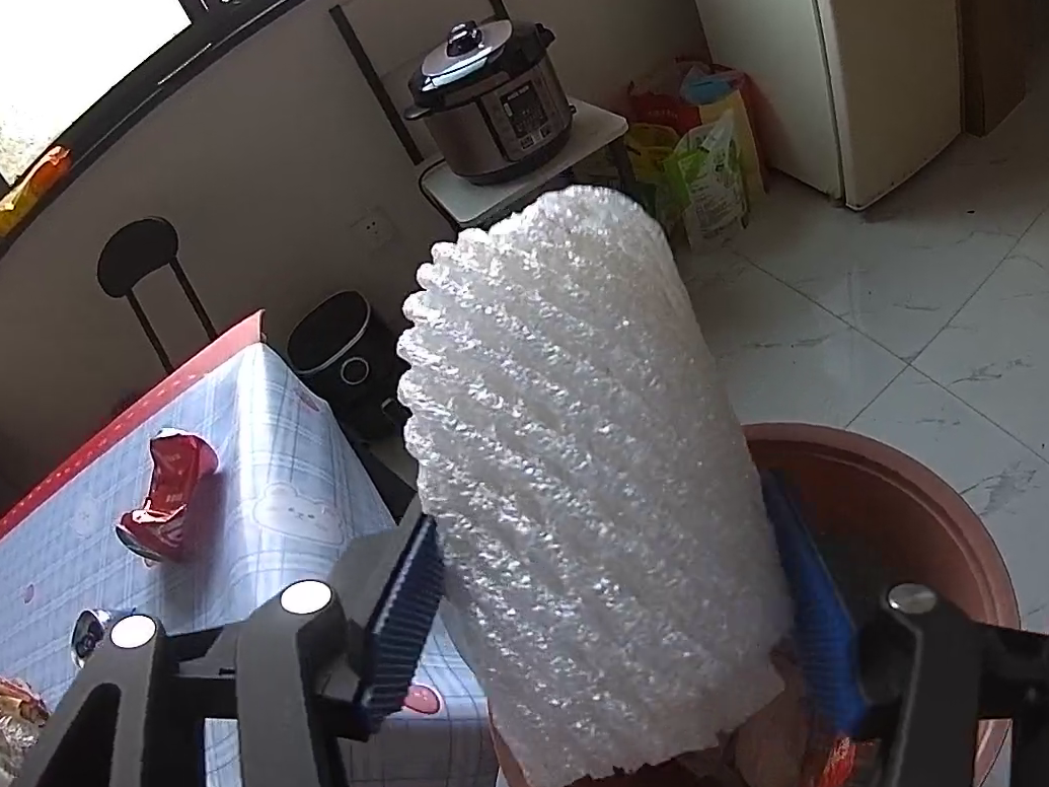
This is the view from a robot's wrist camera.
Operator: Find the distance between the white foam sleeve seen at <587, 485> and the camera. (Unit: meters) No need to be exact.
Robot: 0.10 meters
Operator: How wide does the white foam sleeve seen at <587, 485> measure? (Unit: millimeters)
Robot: 55 millimeters
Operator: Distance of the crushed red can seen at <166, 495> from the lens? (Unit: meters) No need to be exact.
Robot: 0.37 meters
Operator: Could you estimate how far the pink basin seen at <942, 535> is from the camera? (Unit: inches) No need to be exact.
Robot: 10 inches
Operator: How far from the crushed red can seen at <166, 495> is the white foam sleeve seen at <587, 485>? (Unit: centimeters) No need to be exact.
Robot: 44 centimeters
